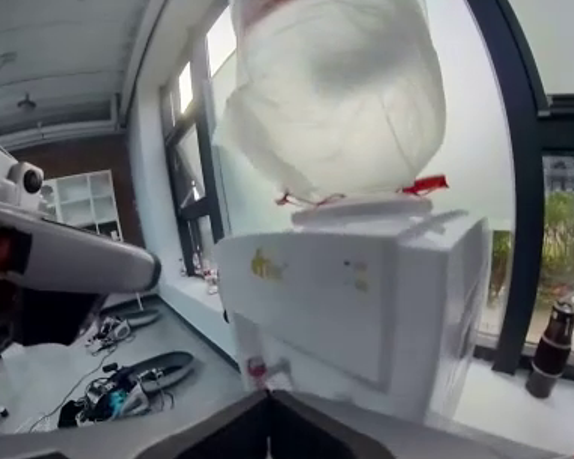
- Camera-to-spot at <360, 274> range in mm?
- Around 135 millimeters
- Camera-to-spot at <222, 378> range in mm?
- Around 1141 millimeters
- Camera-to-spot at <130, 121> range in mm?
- Around 2525 millimeters
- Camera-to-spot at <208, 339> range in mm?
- Around 1458 millimeters
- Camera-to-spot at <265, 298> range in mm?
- Around 226 millimeters
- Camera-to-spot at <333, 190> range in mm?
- Around 256 millimeters
